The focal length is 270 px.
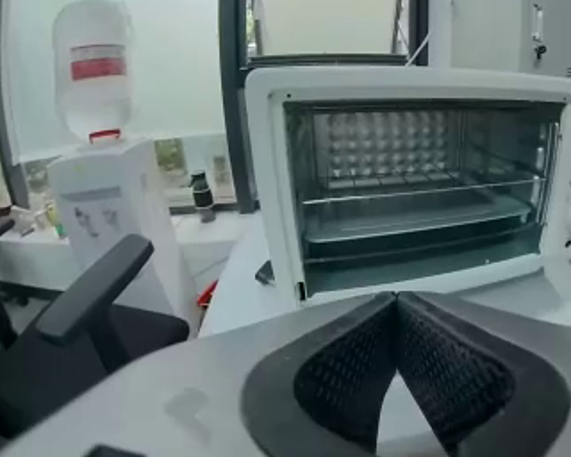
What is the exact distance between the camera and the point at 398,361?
10.2 cm

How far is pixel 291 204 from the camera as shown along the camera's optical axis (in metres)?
0.256

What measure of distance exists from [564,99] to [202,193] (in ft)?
4.526

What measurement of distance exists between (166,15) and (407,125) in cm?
134.2

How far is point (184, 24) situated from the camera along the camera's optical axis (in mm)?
1108

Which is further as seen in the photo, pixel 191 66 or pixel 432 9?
pixel 191 66

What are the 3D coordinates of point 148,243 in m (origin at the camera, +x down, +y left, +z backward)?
(0.033, 0.244, -0.508)

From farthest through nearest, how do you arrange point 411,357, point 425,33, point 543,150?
point 425,33
point 543,150
point 411,357

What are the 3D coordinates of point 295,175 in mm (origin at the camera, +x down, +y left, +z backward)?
(-50, -8, -265)

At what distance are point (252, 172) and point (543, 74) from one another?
1.276 metres

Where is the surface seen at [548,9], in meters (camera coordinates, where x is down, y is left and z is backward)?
(-0.566, -0.652, -0.321)

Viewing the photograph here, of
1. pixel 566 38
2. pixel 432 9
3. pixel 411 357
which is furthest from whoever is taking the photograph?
pixel 432 9

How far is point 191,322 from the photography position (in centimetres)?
122.1

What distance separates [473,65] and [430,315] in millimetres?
960

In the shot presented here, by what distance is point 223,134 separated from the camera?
4.541ft

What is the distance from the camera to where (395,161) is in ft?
1.513

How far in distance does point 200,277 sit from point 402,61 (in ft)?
4.646

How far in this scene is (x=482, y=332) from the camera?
6.1 centimetres

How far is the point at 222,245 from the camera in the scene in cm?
125.3

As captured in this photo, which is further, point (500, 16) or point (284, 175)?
point (500, 16)

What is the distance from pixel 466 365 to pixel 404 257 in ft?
0.994

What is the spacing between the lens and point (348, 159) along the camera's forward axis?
0.472m

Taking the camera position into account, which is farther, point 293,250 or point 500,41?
point 500,41
